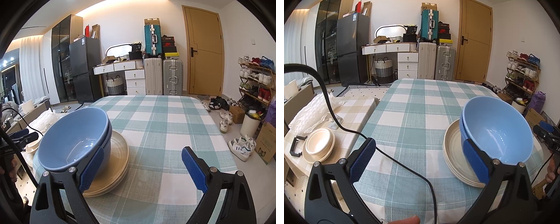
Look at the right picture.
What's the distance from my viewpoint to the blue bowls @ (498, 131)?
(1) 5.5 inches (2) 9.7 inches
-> (2)
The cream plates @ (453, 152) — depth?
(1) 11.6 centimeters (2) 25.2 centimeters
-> (2)
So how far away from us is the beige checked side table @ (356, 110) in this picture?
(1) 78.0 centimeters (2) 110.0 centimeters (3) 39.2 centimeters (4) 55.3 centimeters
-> (4)
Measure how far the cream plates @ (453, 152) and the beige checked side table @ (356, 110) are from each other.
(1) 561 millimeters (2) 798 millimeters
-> (1)
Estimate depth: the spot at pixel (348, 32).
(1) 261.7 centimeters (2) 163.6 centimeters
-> (2)
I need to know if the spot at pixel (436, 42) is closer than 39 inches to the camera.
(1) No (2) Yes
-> (1)
